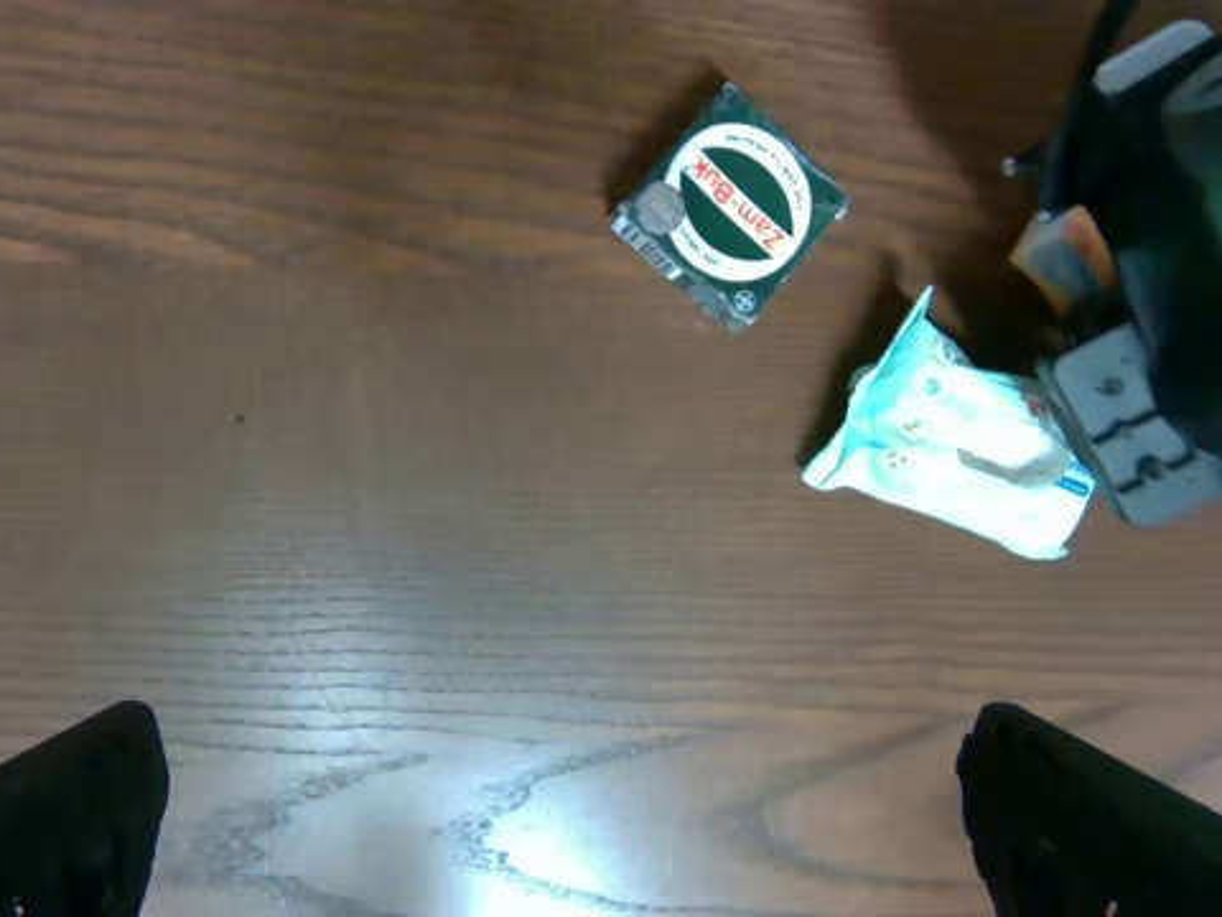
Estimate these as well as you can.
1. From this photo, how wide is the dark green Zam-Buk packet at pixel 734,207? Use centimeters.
6cm or so.
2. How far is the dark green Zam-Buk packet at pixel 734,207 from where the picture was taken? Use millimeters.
I'd say 297mm.
